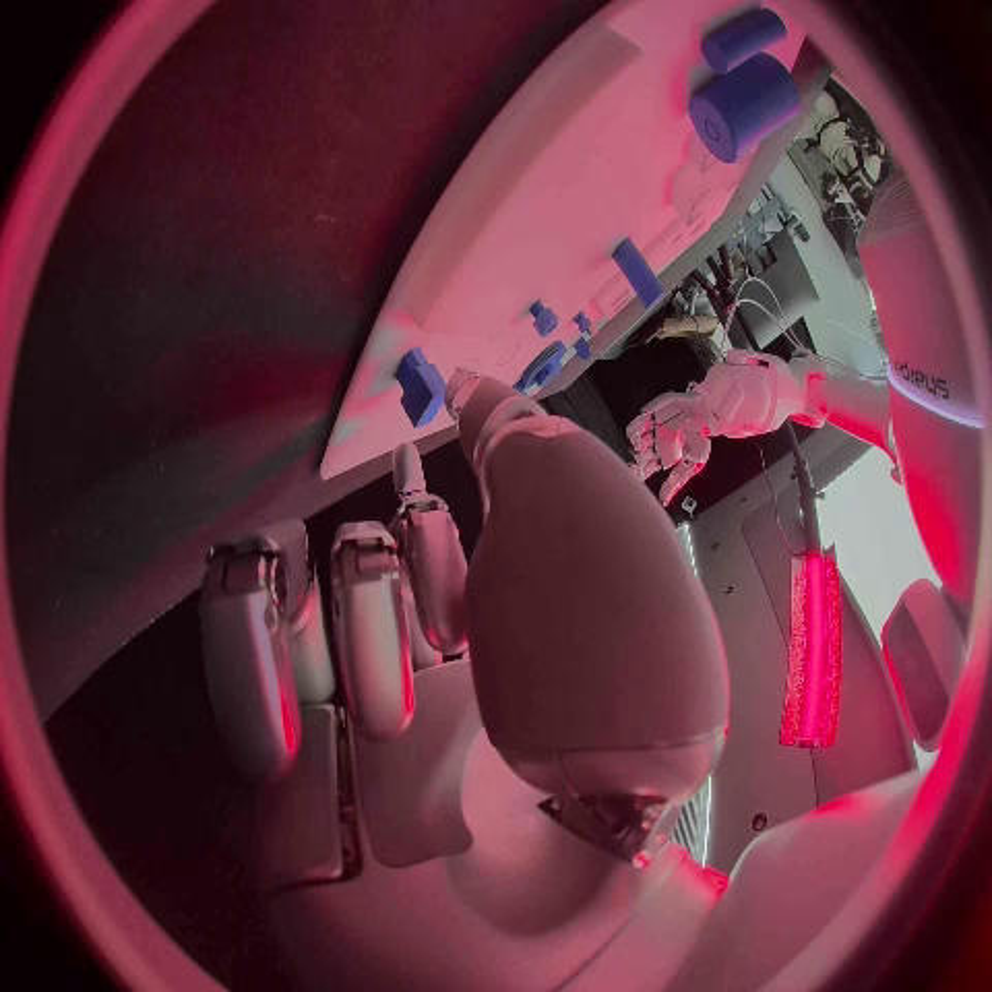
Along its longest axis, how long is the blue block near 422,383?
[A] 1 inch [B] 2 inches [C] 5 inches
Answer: [A]
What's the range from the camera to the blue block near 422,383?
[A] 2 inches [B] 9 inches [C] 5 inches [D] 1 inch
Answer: [C]
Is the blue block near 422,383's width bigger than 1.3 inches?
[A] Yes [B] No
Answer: [B]
